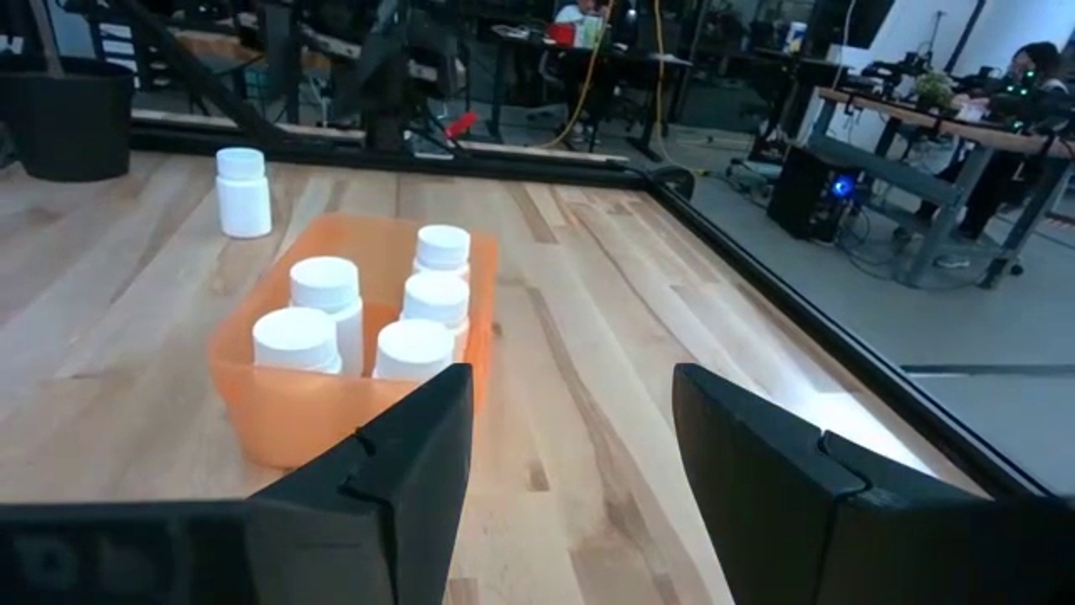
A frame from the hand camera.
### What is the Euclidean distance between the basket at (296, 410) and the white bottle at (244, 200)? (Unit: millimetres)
294 millimetres

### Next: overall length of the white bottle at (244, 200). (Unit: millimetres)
75 millimetres

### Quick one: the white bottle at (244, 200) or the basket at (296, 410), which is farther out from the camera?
The white bottle

